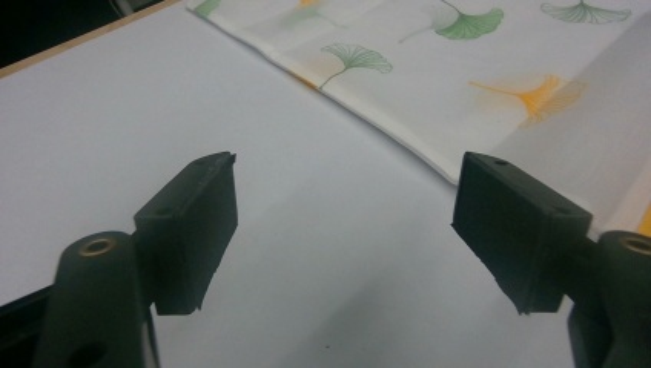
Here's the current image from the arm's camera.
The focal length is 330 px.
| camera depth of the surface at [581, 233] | 73 millimetres. |
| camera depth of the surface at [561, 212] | 73 millimetres. |
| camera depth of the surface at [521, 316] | 129 millimetres. |
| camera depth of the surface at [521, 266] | 81 millimetres. |
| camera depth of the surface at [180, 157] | 208 millimetres. |
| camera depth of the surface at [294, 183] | 184 millimetres. |
